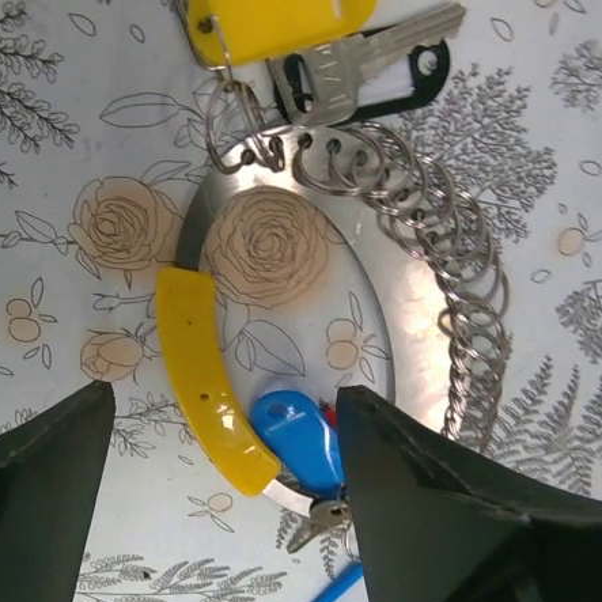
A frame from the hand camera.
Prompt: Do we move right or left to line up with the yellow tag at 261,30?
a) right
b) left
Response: a

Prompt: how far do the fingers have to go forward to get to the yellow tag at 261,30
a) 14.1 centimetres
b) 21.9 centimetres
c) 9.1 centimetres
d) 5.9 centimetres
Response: d

